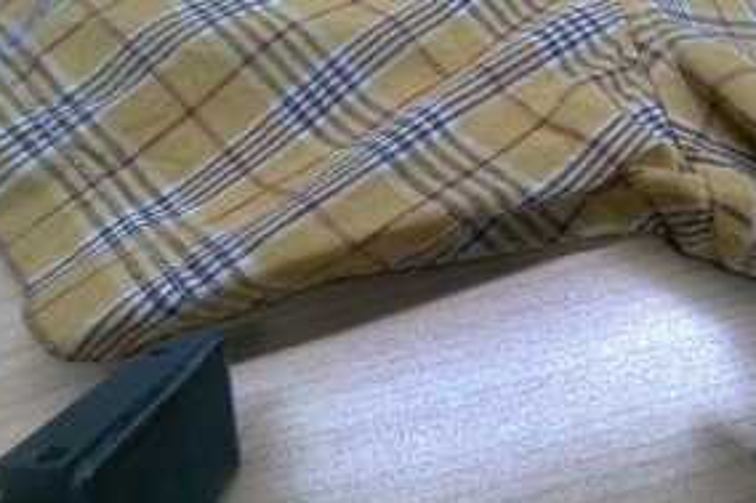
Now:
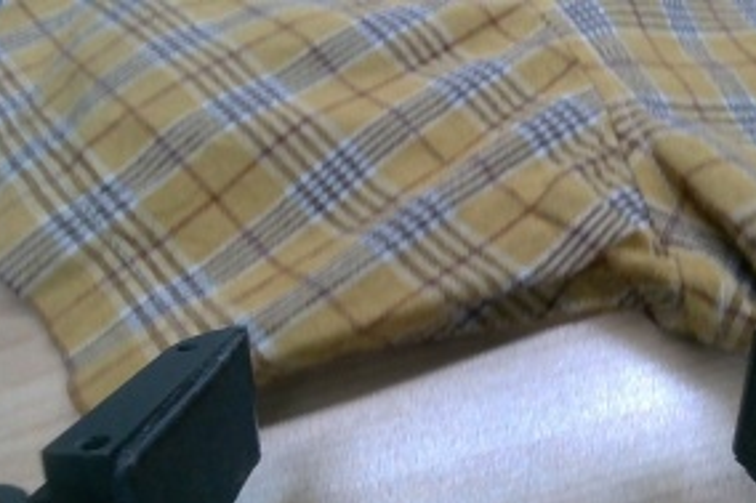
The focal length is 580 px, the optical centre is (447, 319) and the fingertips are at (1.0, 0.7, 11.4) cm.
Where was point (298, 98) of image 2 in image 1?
[284, 3]
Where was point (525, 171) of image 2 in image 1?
[536, 82]
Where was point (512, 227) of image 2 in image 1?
[522, 140]
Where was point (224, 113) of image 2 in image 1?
[201, 17]
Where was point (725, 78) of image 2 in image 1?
out of view
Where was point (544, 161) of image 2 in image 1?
[557, 72]
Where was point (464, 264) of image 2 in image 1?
[470, 178]
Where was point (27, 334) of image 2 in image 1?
out of view
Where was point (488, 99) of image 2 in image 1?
[495, 8]
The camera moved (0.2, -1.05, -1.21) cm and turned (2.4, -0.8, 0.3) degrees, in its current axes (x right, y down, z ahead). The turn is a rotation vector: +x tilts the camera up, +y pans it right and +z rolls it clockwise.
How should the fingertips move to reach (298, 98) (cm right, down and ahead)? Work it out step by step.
Match in image 1: (284, 3)
Lens distortion: small
Corrected for the turn = (284, 3) rotated by (-2.4, 0.8, -0.3) degrees = (295, 36)
Shift in y = 36 - 98 = -62 px
Pixels from centre = 36 - 319 = -283 px
Depth = (focal length · move down - pixels from centre · move ahead) / shift = (580 · (-1.05) - (-283) · (-1.21)) / (-62) = (-609 - 342.43) / (-62) = -951.43 / (-62) = 15.3 cm
Right of the camera = (x - centre x) · depth / focal length = (298 - 447) · 15.3 / 580 = -3.9 cm
Down from the camera = (y - centre y) · depth / focal length = (98 - 319) · 15.3 / 580 = -5.8 cm
Offset = (right, down, depth) - fingertips = (-3.9, -5.8, 15.3) - (1.0, 0.7, 11.4) = (-4.9, -6.5, 3.9) cm
Between the fingers? no
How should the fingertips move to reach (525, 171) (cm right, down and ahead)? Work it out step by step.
Match in image 1: (536, 82)
Lens distortion: small
Corrected for the turn = (536, 82) rotated by (-2.4, 0.8, -0.3) degrees = (542, 109)
Shift in y = 109 - 171 = -62 px
Pixels from centre = 109 - 319 = -210 px
Depth = (focal length · move down - pixels from centre · move ahead) / shift = (580 · (-1.05) - (-210) · (-1.21)) / (-62) = (-609 - 254.1) / (-62) = -863.1 / (-62) = 13.9 cm
Right of the camera = (x - centre x) · depth / focal length = (525 - 447) · 13.9 / 580 = 1.9 cm
Down from the camera = (y - centre y) · depth / focal length = (171 - 319) · 13.9 / 580 = -3.5 cm
Offset = (right, down, depth) - fingertips = (1.9, -3.5, 13.9) - (1.0, 0.7, 11.4) = (0.9, -4.2, 2.5) cm
Between the fingers? no
